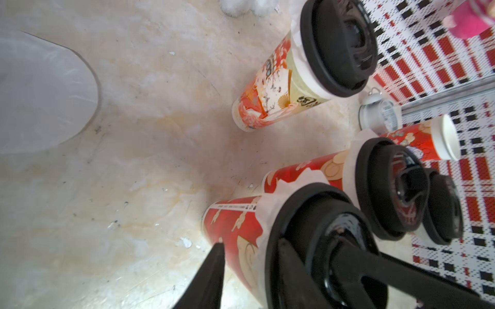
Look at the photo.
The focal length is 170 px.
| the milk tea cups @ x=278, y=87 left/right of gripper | right |
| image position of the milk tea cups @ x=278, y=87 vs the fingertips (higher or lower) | higher |
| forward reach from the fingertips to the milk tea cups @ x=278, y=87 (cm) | 12.9 |
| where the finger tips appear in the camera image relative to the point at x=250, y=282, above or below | above |
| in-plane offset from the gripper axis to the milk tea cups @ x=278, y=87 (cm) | 3.0 to the right; 6.2 up |
